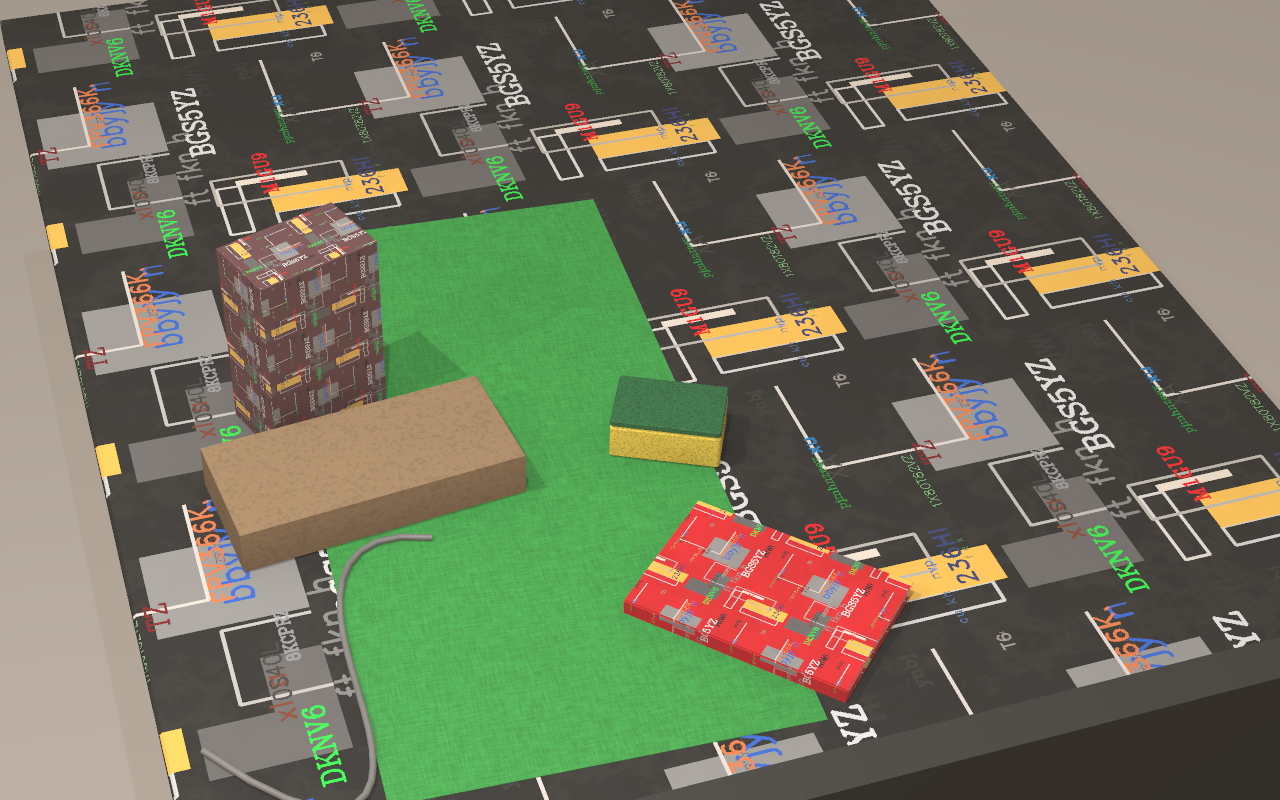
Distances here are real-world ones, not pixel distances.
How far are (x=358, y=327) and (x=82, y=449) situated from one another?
1.144 m

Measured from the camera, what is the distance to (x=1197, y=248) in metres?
3.039

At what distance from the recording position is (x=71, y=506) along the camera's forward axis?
2564 millimetres

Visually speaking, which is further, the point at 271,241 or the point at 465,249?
the point at 465,249

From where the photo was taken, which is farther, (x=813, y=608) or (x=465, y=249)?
(x=465, y=249)

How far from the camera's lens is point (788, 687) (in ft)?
4.818

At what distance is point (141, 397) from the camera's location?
5.500 ft

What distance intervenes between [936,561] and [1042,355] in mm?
268

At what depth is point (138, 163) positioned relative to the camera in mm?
1918

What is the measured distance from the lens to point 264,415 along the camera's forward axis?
1615mm

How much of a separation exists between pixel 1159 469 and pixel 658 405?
39.2cm

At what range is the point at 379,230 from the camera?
185.3 centimetres

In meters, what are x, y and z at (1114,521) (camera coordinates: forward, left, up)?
(1.606, -0.357, -0.092)

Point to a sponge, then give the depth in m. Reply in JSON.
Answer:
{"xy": [668, 421], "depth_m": 1.619}

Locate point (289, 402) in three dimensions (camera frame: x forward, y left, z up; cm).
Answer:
(160.4, 26.4, -0.2)

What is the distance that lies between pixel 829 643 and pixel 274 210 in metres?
0.683

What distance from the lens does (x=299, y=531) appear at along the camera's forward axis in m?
1.533

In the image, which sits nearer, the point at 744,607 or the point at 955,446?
the point at 744,607
